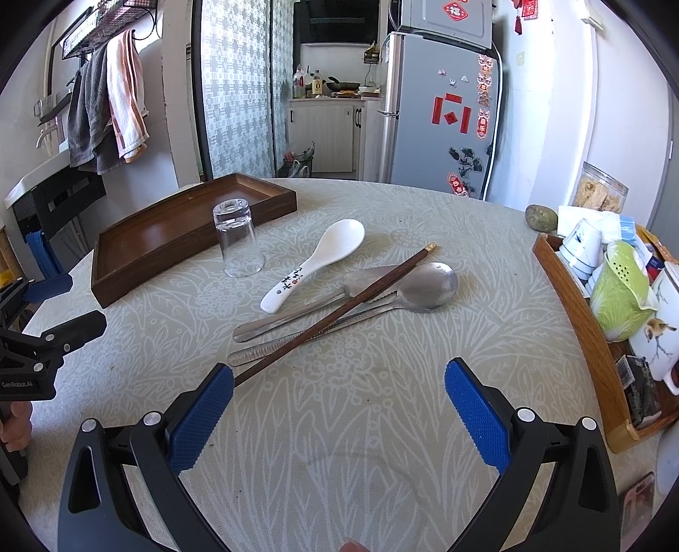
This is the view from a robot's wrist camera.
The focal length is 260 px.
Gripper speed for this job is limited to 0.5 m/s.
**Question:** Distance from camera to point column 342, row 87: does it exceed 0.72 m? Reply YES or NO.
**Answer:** YES

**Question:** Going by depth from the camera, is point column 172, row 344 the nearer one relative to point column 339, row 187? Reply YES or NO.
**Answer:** YES

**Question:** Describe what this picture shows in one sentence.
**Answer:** A gripper with blue pads faces a table holding spoons, other utensils, an upside-down clear glass and wooden trays, with a fridge and kitchen behind.

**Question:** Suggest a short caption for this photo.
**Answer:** Utensils on a dining table

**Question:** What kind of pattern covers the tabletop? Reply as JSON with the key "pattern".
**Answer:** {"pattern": "leafy"}

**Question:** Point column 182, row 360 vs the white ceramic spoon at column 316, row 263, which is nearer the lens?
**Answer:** Point column 182, row 360

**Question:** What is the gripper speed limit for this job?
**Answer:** 0.5 m/s

